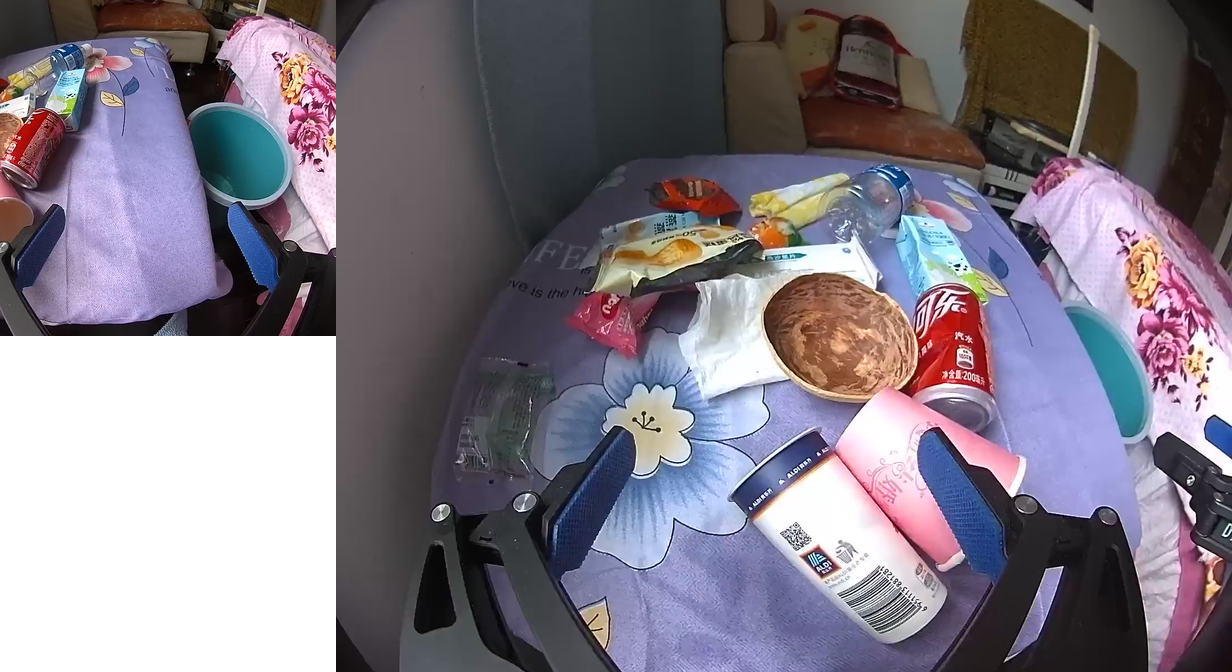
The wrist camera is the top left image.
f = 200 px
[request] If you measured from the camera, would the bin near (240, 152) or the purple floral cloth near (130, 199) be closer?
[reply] The purple floral cloth
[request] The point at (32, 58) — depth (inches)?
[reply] About 14.9 inches
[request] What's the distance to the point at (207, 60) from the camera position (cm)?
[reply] About 130.6 centimeters
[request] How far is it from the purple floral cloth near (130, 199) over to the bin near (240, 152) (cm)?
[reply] About 36.3 centimeters
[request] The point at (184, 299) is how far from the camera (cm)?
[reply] About 16.9 centimeters
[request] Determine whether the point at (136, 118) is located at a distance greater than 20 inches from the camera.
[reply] No
